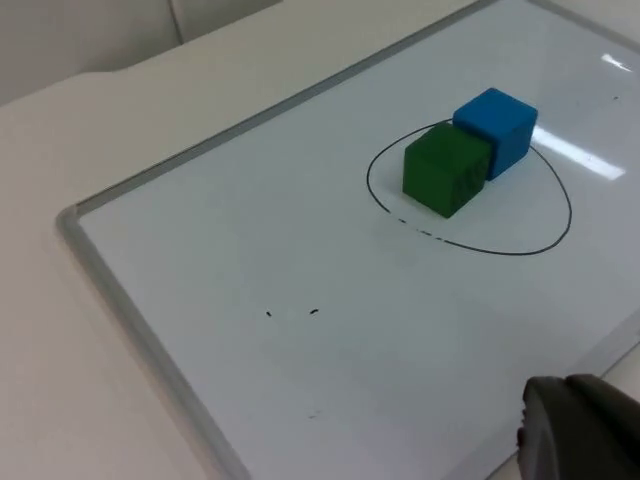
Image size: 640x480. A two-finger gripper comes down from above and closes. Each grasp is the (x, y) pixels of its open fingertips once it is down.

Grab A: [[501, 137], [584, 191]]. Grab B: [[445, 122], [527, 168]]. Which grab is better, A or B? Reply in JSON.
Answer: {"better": "B", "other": "finger_hits_object"}

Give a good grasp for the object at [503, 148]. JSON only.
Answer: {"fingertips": [[449, 120], [521, 171]]}

